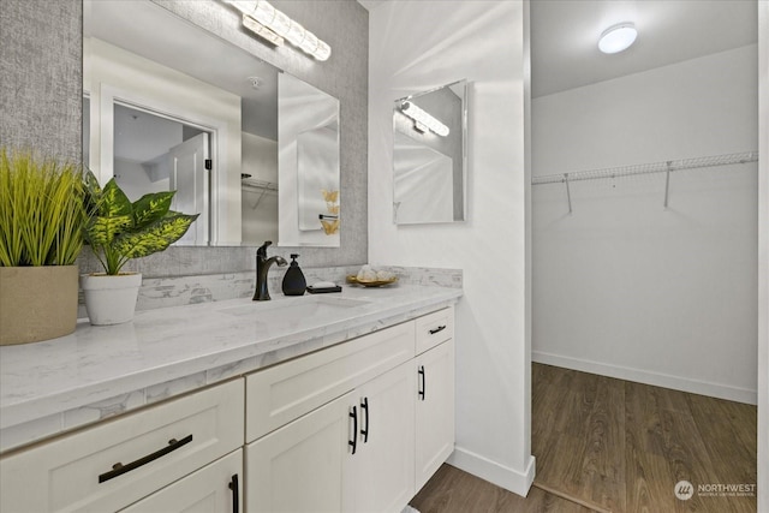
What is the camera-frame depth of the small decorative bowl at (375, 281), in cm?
175.4
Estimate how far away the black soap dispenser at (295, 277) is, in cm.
152.0
